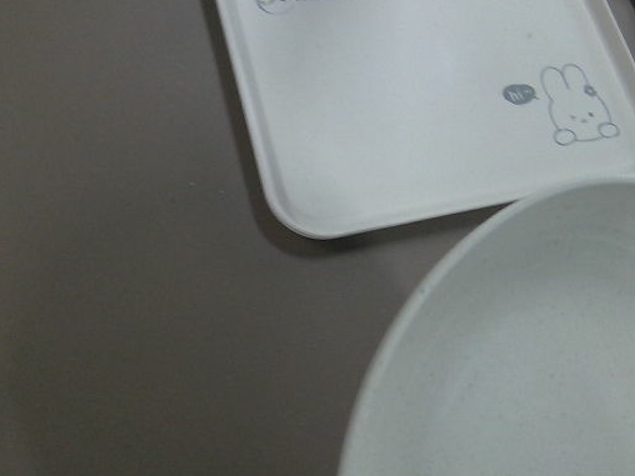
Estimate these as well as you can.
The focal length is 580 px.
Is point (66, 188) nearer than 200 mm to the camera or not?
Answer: no
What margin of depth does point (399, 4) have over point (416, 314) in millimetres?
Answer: 237 mm
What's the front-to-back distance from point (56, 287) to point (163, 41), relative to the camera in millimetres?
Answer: 59 mm
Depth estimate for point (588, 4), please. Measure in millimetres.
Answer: 466 mm
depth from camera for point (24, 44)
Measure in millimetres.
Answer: 317 mm
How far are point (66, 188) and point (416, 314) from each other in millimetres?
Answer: 213 mm
